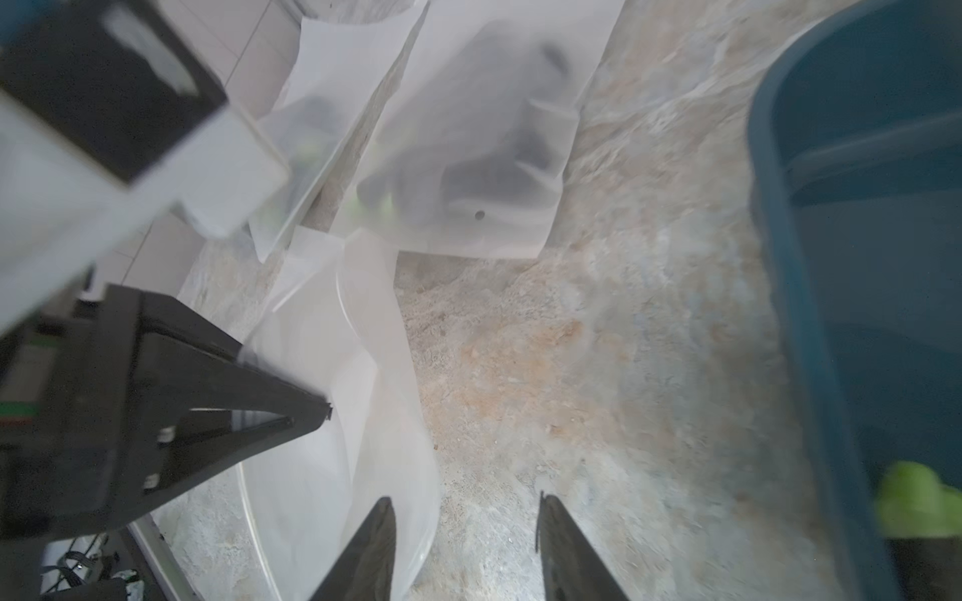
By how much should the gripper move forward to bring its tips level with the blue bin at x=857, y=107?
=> 14.6 cm.
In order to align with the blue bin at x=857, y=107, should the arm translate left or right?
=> Right.
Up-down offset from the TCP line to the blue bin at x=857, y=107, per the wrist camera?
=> 10.1 cm up.
